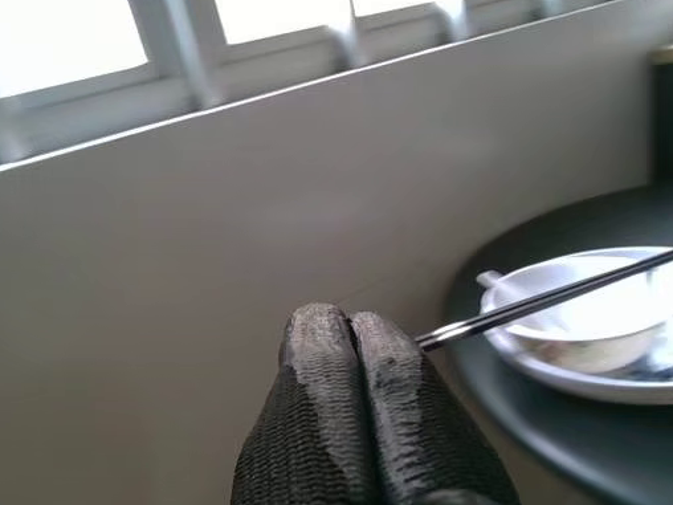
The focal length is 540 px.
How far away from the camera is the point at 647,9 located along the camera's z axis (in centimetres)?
84.4

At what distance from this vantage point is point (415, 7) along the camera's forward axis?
705 mm

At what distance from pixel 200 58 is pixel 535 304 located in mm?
377

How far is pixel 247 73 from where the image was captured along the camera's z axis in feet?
1.905

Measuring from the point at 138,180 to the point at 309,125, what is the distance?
0.176 m

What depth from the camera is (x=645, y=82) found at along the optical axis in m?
0.872

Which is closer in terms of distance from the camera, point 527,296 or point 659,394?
point 659,394

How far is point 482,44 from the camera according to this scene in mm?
663

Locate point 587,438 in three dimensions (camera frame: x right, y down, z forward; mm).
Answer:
(162, 121, 353)

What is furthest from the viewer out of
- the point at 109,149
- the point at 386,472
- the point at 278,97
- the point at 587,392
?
the point at 278,97

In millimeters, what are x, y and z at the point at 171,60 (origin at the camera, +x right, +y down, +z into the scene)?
(-162, -188, 533)

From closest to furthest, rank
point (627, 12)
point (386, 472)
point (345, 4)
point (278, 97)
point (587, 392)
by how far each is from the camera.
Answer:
1. point (386, 472)
2. point (587, 392)
3. point (278, 97)
4. point (345, 4)
5. point (627, 12)

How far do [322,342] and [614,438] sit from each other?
0.340 meters

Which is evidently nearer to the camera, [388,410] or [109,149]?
[388,410]

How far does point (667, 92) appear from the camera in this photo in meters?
0.862

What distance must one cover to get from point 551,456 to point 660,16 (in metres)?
0.794

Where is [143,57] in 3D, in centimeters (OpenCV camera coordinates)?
(-18.7, -18.9, 52.4)

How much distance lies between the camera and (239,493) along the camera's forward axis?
0.062 metres

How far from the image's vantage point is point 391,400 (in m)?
0.066

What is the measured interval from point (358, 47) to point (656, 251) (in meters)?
0.370

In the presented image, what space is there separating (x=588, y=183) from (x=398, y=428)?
0.869m

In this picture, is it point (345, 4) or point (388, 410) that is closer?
point (388, 410)

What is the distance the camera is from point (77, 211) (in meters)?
0.430
